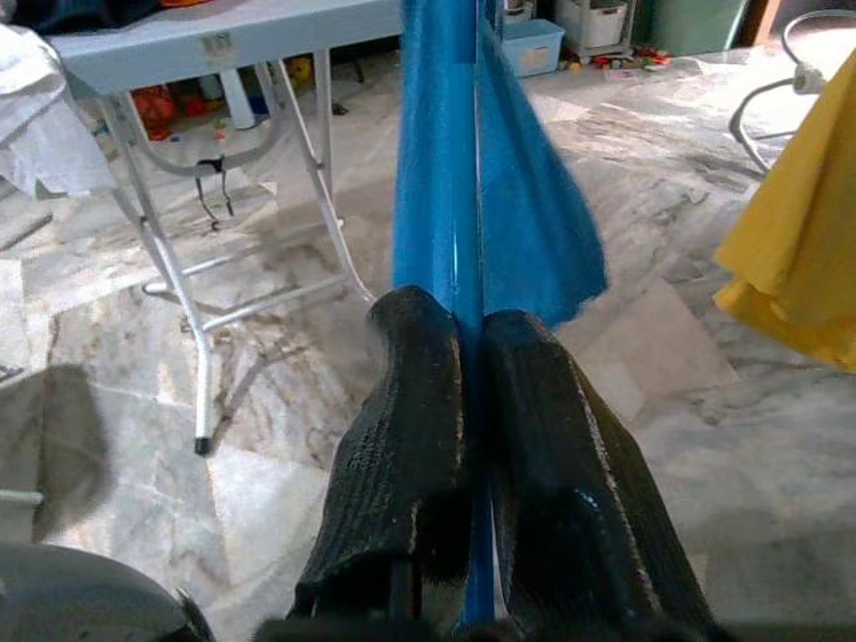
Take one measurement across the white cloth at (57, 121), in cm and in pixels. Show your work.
Actual span ≈ 13.2 cm
Edge pixels: (57, 56), (57, 194)
Span in the image = 194 - 56 = 138 px
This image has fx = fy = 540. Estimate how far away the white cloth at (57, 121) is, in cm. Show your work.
Distance = focal length × actual span / span in the image = 540 × 13.2 / 138 = 51.7 cm
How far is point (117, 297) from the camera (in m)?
1.387
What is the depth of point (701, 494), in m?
0.894
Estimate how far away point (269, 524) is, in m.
0.915
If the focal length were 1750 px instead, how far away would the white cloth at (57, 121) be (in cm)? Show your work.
Distance = focal length × actual span / span in the image = 1750 × 13.2 / 138 = 167.4 cm
